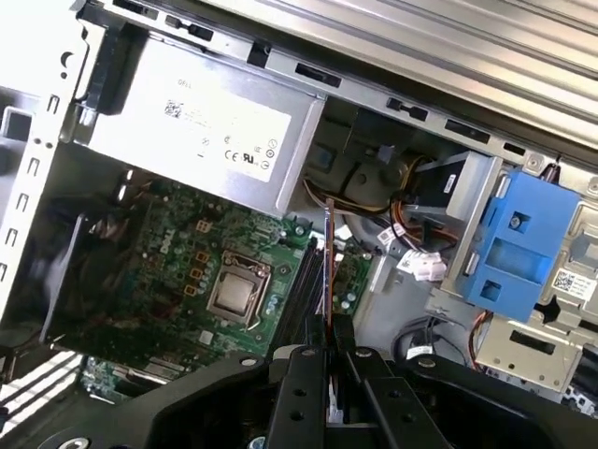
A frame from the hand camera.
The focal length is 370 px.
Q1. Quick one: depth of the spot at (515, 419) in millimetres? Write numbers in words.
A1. Eighty-two millimetres

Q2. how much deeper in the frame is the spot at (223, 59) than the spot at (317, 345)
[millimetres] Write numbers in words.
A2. Ninety-five millimetres

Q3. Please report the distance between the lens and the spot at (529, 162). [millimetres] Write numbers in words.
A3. Two hundred thirteen millimetres

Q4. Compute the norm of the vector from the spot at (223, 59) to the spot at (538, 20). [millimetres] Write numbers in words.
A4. One hundred seventy-eight millimetres

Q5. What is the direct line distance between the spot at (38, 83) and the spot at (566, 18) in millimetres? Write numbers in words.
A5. Four hundred fifty-seven millimetres

